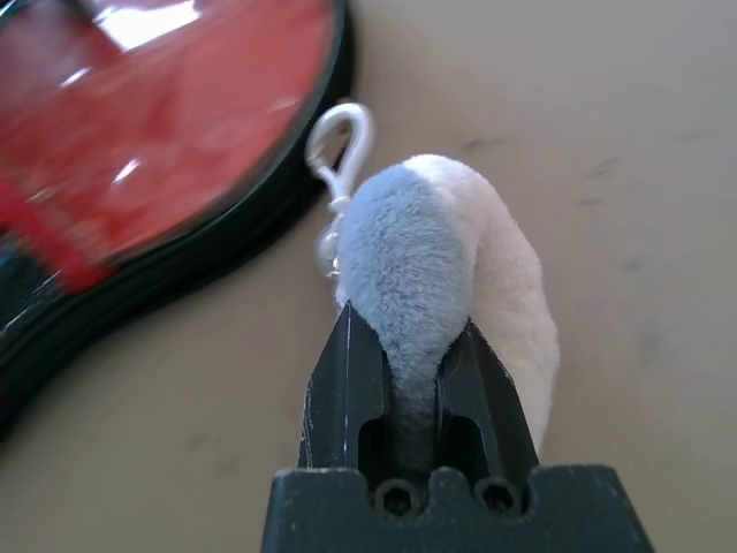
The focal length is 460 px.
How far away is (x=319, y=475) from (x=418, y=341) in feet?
0.13

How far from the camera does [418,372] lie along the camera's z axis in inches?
3.57

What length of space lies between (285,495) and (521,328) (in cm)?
7.7

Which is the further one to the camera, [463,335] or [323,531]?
[463,335]

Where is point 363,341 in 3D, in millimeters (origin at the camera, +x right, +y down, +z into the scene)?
(0, 14, 95)

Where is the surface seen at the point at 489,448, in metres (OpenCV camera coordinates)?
(0.021, 0.028, 0.074)

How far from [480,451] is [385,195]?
0.06m

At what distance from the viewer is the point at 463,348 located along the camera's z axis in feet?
0.30

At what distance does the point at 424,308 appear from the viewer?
94 millimetres

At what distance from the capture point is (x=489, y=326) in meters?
0.11

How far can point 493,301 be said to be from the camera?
0.11m

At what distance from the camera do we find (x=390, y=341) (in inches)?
3.68

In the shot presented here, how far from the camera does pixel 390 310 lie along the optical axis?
0.10 meters

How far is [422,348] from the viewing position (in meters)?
0.09

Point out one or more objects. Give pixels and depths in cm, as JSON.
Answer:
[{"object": "pouch", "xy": [409, 254], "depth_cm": 9.8}]

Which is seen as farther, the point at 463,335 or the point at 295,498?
the point at 463,335
